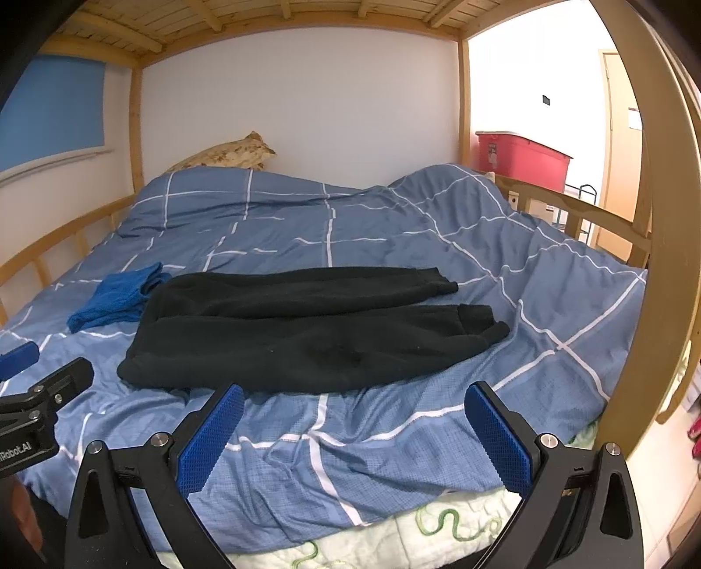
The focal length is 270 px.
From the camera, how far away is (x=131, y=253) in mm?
650

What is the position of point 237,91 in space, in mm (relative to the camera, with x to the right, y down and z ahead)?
(-605, -1085, 976)

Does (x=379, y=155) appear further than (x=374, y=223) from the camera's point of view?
Yes

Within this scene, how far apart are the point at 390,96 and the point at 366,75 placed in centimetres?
17.9

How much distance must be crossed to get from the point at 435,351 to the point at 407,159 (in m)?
1.30

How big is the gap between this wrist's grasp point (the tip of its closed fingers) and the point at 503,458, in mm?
79

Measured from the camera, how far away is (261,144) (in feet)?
3.11

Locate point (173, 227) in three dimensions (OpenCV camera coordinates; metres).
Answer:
(-0.679, -0.278, 0.822)

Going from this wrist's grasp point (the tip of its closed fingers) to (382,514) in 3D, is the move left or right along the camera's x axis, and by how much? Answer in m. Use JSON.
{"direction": "right", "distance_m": 0.021}

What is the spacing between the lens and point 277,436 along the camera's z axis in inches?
8.50

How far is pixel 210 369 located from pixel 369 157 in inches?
51.55

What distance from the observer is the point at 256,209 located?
0.94 meters

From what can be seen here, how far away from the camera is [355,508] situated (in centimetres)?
16.6

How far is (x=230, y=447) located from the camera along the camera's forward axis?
19.8 centimetres

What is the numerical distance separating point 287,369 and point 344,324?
113 mm

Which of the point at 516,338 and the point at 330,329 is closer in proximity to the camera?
the point at 516,338

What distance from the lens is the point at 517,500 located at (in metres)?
0.16

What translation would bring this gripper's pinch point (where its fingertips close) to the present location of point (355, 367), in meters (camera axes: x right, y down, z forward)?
(-0.001, 0.036, 0.166)

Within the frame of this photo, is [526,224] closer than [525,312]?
No

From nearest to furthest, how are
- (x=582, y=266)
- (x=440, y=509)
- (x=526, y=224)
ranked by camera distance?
1. (x=440, y=509)
2. (x=582, y=266)
3. (x=526, y=224)

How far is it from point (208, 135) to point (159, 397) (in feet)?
4.59

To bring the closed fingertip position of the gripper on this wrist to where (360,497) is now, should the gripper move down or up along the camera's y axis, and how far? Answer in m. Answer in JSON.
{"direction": "down", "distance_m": 0.116}

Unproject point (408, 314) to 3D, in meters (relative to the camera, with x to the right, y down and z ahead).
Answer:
(0.075, 0.018, 0.372)

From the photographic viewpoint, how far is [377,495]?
0.559ft

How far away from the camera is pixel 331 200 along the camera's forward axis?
1093 millimetres

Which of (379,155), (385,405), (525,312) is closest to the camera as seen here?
(385,405)
